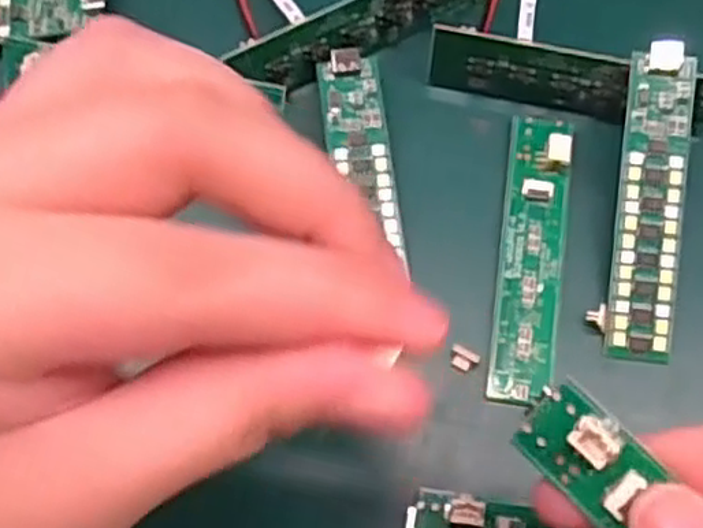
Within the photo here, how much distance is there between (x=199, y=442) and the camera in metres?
0.14

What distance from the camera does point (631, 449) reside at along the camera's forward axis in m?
0.17

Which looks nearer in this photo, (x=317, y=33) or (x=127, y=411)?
(x=127, y=411)

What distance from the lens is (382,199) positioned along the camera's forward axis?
0.819 ft

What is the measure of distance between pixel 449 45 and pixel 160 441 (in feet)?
0.53

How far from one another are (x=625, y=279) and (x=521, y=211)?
0.03m

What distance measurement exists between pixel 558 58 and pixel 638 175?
0.133ft

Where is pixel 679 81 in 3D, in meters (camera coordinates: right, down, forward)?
(0.089, -0.050, 0.240)

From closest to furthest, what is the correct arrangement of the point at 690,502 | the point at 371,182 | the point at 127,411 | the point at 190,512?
the point at 127,411 → the point at 690,502 → the point at 190,512 → the point at 371,182

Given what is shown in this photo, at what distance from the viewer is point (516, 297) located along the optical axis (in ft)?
0.79

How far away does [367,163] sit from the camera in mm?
252

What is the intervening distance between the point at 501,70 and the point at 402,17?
1.35 inches

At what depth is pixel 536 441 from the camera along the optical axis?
172 mm

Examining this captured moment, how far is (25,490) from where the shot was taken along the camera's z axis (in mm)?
130

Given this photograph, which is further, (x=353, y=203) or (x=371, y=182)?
(x=371, y=182)

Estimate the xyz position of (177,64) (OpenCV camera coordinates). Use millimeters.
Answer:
(-28, -32, 145)

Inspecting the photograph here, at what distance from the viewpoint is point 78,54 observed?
5.78 inches

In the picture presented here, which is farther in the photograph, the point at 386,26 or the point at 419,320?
the point at 386,26

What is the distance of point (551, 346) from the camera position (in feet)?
0.78

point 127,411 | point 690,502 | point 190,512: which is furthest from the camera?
point 190,512

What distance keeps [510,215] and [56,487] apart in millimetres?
154

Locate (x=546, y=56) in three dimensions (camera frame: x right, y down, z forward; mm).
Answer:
(55, -59, 251)

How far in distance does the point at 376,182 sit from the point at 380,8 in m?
0.05
